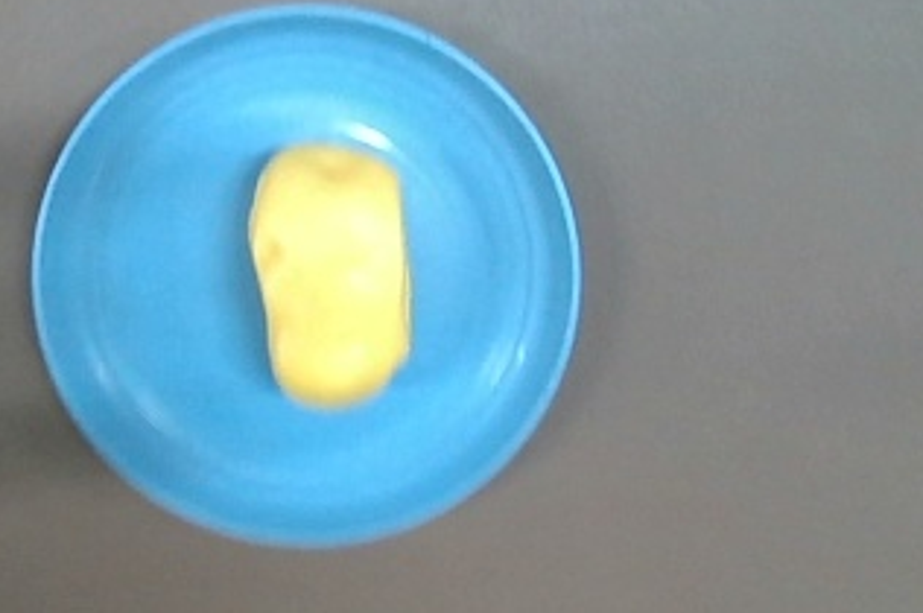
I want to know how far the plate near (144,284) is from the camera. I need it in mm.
425
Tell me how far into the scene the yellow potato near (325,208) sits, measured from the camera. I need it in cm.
38.2
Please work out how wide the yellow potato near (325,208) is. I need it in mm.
50
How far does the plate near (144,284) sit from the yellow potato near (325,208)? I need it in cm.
8.3
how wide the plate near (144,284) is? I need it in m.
0.199
